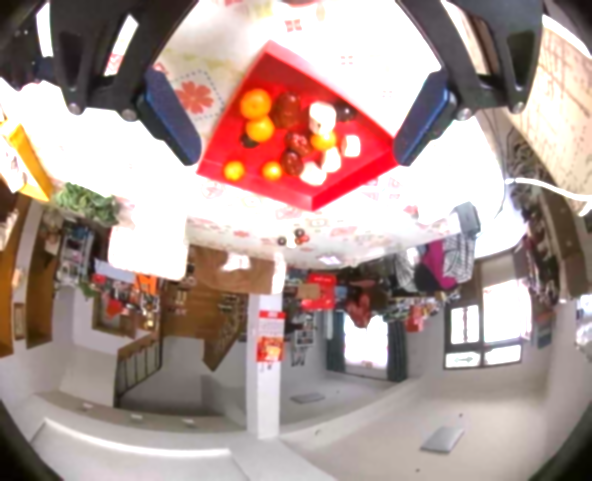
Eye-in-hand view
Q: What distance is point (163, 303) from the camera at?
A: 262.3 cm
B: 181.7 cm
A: A
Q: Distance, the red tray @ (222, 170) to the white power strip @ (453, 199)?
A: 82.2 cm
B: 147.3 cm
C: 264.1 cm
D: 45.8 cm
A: D
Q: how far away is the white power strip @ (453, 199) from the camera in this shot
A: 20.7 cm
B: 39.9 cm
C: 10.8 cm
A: B
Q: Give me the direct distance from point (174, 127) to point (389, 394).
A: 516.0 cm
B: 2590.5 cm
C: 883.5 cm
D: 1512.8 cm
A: A
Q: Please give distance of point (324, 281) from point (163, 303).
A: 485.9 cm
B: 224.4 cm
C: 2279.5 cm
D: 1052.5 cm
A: B
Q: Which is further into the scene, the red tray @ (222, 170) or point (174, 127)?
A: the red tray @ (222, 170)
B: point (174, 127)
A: A
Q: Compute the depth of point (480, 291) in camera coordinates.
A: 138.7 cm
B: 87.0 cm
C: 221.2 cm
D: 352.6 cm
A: D
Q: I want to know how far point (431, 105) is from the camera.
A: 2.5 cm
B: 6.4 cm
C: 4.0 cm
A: B
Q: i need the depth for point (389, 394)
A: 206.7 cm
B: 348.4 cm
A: B
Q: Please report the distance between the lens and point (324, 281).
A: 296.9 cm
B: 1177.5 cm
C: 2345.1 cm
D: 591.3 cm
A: A
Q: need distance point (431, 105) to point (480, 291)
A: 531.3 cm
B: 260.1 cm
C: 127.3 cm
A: A
